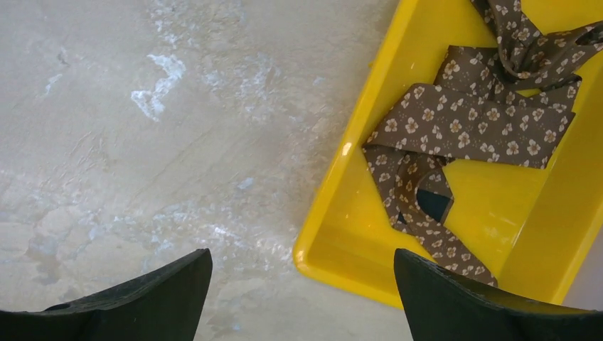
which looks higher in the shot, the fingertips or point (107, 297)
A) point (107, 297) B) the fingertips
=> B) the fingertips
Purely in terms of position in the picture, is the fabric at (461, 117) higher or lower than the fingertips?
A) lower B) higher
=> B) higher
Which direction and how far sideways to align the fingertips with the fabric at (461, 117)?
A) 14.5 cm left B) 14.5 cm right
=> B) 14.5 cm right
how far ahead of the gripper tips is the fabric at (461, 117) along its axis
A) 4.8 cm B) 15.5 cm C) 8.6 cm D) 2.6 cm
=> B) 15.5 cm
